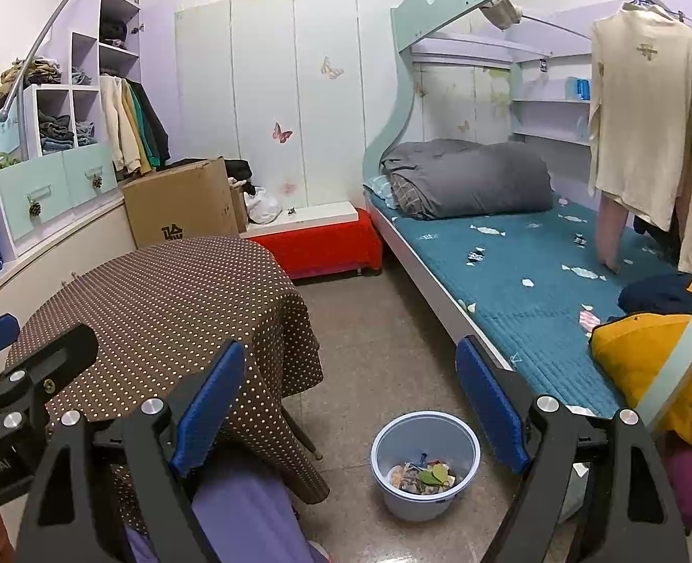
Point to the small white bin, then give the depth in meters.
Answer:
(424, 463), 0.765 meters

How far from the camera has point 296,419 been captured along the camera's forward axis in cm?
104.4

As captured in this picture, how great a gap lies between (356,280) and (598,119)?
1.519 m

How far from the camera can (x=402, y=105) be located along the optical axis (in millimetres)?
1749

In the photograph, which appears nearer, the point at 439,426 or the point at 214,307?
the point at 214,307

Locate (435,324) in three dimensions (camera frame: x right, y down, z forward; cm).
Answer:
(41.4, 20.6, 143.6)

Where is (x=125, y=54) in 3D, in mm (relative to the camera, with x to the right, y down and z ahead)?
(-1292, -1265, 1125)

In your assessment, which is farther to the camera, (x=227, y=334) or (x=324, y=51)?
(x=324, y=51)

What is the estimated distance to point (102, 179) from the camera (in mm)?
1072

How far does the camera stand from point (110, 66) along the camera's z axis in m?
1.140

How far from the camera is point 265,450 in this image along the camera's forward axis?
38.7cm

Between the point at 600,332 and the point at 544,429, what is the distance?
2.131 feet

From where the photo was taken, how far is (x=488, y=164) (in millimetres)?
1391

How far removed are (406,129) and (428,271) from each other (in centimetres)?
120.8

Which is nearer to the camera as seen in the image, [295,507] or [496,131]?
[295,507]

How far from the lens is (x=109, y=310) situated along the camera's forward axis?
1.390ft

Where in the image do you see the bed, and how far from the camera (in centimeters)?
[527, 278], 89.2 centimeters

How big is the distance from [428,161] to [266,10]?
137.6 centimetres

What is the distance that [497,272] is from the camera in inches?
37.38
